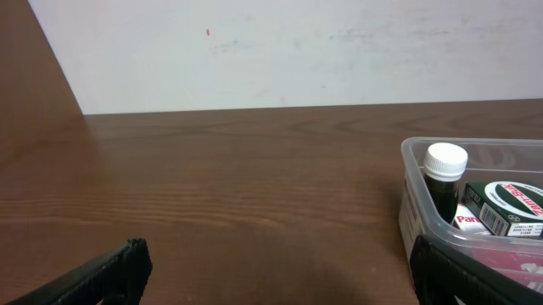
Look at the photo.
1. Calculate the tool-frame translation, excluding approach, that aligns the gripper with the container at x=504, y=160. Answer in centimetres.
23.1cm to the right, 5.5cm down.
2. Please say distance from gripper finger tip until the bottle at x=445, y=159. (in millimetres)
Approx. 186mm.
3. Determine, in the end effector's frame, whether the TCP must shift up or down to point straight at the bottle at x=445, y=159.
Down.
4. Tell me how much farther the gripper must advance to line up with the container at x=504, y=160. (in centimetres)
Approx. 17.3cm.
